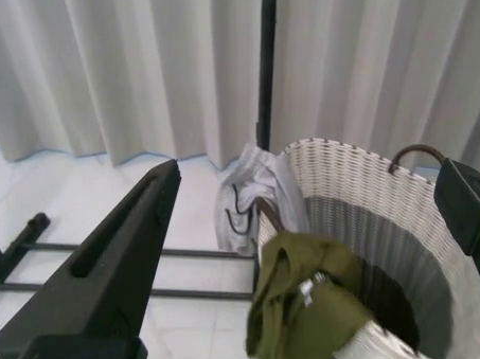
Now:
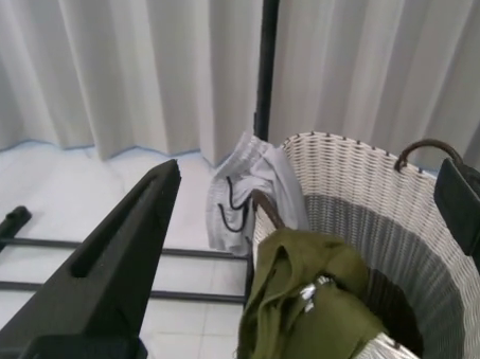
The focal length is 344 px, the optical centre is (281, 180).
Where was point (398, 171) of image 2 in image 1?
[392, 173]
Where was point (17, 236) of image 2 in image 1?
[38, 241]
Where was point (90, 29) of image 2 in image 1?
[99, 42]
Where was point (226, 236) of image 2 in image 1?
[233, 238]
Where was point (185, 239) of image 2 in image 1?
[195, 241]
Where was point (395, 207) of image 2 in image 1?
[390, 207]
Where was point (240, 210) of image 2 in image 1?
[245, 214]
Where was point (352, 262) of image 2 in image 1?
[345, 259]
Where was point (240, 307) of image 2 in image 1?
[248, 303]
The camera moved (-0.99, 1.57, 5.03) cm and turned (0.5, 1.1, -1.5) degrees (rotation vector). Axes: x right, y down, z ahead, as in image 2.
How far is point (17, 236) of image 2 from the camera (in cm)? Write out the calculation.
Same point in image 1: (38, 241)
Lens distortion: small
Without the rotation = (38, 241) rotated by (-0.5, -1.1, 1.5) degrees = (26, 238)
Disparity in x = 26 − 17 = 9 px, too small to triangulate
Depth ≈ 97.1 cm
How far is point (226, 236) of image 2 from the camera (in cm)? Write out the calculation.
Same point in image 1: (233, 238)
Lens distortion: small
Without the rotation = (233, 238) rotated by (-0.5, -1.1, 1.5) degrees = (225, 240)
Disparity in y = 240 − 236 = 4 px, too small to triangulate
Depth ≈ 56.7 cm
